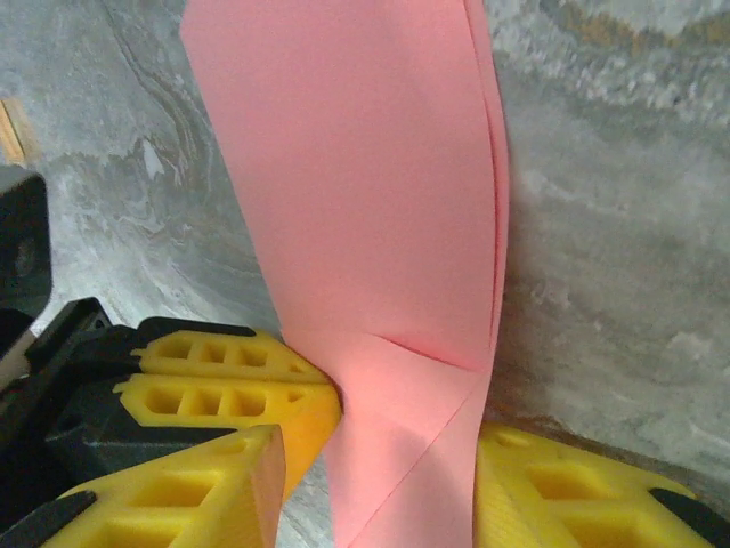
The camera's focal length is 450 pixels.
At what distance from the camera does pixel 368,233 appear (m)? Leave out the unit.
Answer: 0.113
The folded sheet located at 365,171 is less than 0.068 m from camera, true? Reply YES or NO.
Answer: NO
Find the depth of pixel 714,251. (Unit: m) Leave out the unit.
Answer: 0.062
